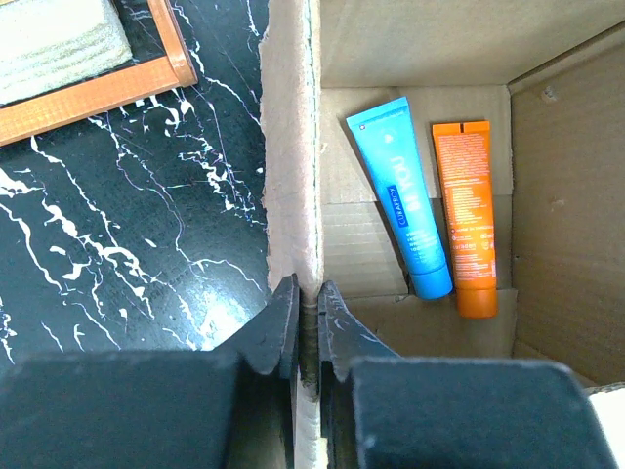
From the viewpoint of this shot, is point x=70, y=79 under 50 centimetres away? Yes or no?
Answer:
yes
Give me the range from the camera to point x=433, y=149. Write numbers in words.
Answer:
thirty centimetres
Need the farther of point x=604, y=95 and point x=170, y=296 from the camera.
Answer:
point x=170, y=296
